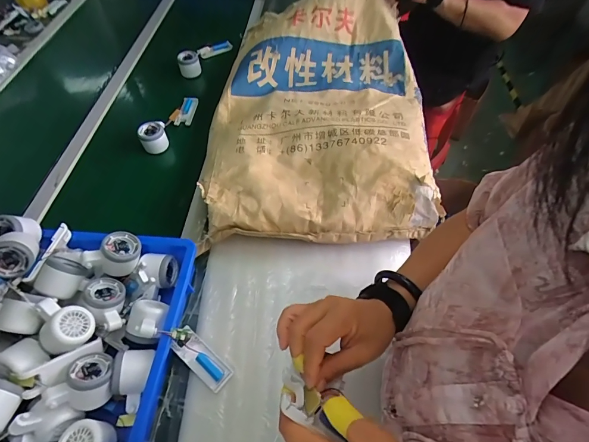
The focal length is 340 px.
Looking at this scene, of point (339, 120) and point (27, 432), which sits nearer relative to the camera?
point (27, 432)

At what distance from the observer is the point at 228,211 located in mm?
616

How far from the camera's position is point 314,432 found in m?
0.280

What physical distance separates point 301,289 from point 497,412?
1.273ft

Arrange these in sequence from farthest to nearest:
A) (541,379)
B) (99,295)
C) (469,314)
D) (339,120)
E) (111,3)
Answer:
(111,3), (339,120), (99,295), (469,314), (541,379)

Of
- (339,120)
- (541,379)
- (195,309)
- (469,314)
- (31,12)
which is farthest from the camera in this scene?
(31,12)

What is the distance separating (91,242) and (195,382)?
309 mm

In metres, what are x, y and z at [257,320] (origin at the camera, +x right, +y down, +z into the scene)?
(-0.062, 0.167, 0.579)

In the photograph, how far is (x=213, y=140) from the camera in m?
0.751

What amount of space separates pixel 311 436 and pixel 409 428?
9.2 cm

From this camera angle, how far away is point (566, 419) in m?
0.191

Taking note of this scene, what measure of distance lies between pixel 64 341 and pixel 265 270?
313 mm

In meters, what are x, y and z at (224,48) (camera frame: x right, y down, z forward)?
(-0.214, -0.525, 1.043)

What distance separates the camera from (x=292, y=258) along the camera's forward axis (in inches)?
24.93

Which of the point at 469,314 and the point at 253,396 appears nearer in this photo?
the point at 469,314

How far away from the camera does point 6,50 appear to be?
988mm

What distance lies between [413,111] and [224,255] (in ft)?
1.700

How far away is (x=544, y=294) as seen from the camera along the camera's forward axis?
240 mm

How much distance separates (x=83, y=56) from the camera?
5.165 ft

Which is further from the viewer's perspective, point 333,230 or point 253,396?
point 333,230

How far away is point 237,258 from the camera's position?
2.076 feet

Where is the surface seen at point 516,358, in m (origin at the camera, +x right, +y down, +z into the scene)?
(0.150, 0.093, 0.232)

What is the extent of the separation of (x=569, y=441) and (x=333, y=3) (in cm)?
88.8
